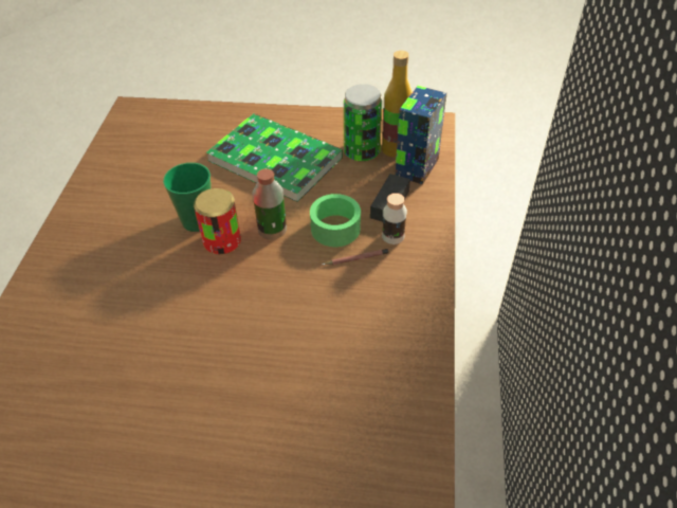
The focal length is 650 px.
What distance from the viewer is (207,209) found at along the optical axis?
1164 millimetres

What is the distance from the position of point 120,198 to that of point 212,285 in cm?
32.8

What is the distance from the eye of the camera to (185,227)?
127.5 centimetres

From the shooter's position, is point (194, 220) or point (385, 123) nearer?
point (194, 220)

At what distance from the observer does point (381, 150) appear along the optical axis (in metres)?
1.438

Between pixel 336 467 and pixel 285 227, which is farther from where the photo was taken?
pixel 285 227

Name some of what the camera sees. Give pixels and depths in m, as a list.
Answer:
- box (388, 187): 1.306 m
- bottle (394, 219): 1.201 m
- pen (358, 256): 1.218 m

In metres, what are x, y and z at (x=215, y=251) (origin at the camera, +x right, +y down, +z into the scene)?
(-0.234, -0.005, 1.227)

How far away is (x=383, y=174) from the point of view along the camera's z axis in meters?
1.386

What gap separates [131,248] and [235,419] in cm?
43.8

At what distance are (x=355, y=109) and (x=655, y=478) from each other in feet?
2.742

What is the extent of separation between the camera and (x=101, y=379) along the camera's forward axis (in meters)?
1.056

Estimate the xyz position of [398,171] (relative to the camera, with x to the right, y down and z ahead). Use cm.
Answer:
(12.4, -17.1, 136.7)

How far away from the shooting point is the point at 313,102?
2.897m

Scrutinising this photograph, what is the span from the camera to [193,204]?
1214 mm

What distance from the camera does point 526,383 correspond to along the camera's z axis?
157.2 cm

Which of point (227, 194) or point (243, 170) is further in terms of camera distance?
point (243, 170)

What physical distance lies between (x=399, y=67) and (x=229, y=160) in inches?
15.93
